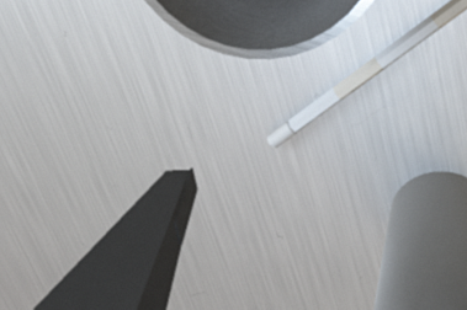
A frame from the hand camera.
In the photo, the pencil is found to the right of the gripper.
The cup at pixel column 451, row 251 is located 6.4 centimeters from the end effector's fingertips.
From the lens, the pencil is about 22.7 centimeters away.
